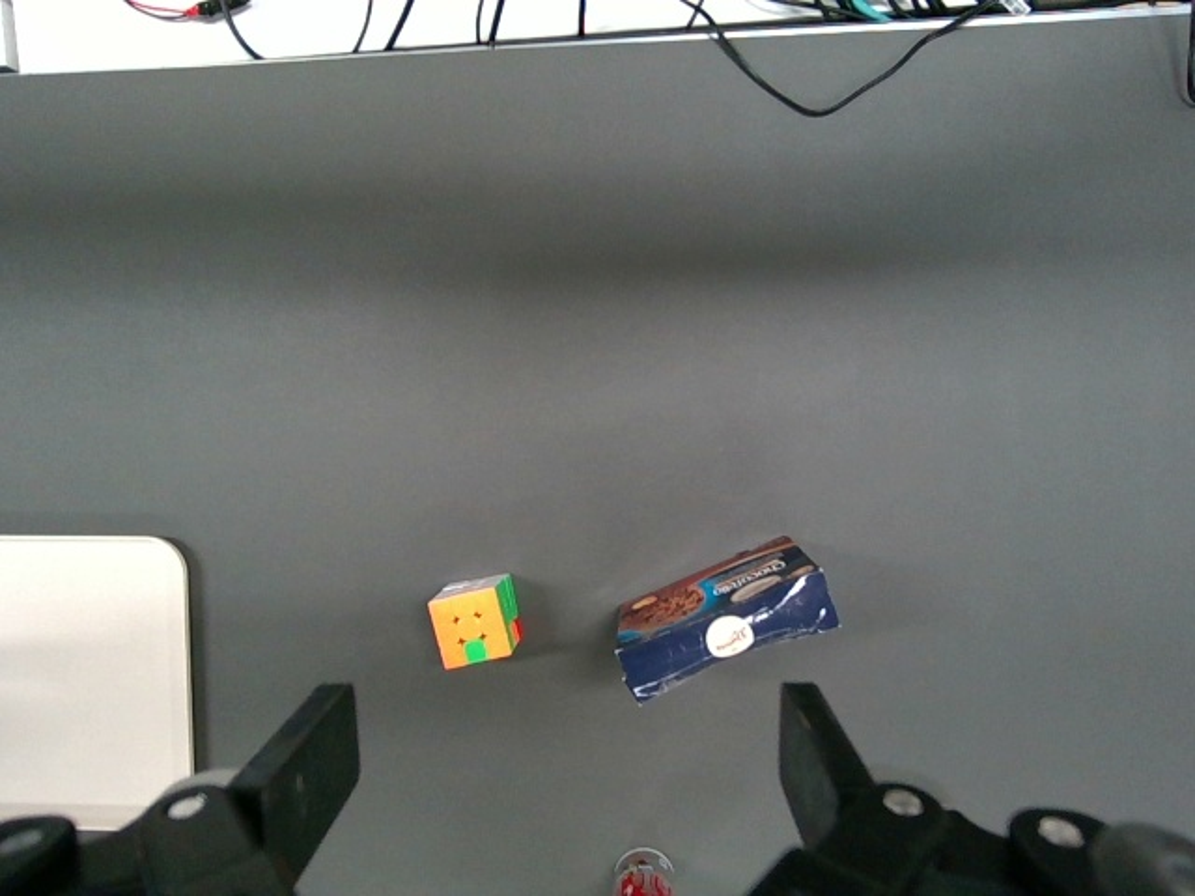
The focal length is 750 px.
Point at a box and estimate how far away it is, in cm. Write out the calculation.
Location: (766, 596)
Opposite edges: (619, 655), (824, 576)
Apparent size = √((824 − 619)² + (655 − 576)²) = 220 px
Actual size ≈ 15.5 cm
Depth = focal length × actual size / apparent size = 750 × 15.5 / 220 = 52.8 cm
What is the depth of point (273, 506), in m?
0.640
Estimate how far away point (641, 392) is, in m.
0.627
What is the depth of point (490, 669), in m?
0.641
